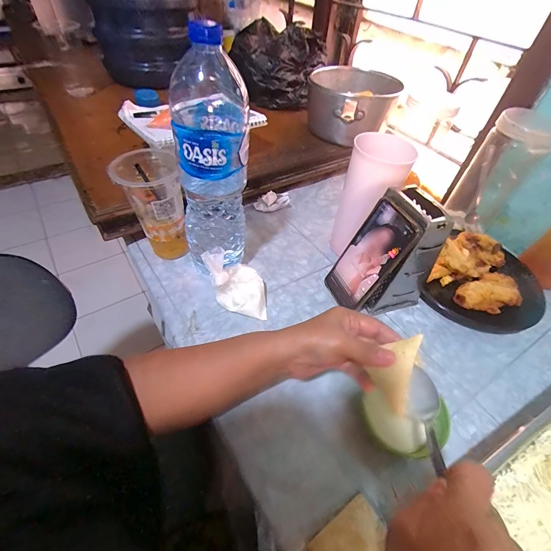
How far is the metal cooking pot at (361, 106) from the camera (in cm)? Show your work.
Opposite edges: (308, 90), (403, 90)
Physical size across the view ≈ 20.6 cm
Size in the image = 403 − 308 = 95 px
Focal length ≈ 300 px
Distance from the camera = focal length × physical size ÷ size in the image = 300 × 20.6 ÷ 95 = 65.1 cm
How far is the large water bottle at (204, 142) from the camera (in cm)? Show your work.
Opposite edges: (202, 19), (202, 264)
Physical size across the view ≈ 32.9 cm
Size in the image = 264 − 19 = 245 px
Distance from the camera = focal length × physical size ÷ size in the image = 300 × 32.9 ÷ 245 = 40.3 cm
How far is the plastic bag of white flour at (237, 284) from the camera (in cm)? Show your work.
Opposite edges: (201, 254), (266, 319)
Physical size across the view ≈ 13.3 cm
Size in the image = √((266 − 201)² + (319 − 254)²) = 92 px
Distance from the camera = focal length × physical size ÷ size in the image = 300 × 13.3 ÷ 92 = 43.4 cm
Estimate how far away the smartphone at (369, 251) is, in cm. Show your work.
Opposite edges: (411, 202), (338, 305)
Physical size across the view ≈ 17.7 cm
Size in the image = √((411 − 338)² + (305 − 202)²) = 126 px
Distance from the camera = focal length × physical size ÷ size in the image = 300 × 17.7 ÷ 126 = 42.1 cm
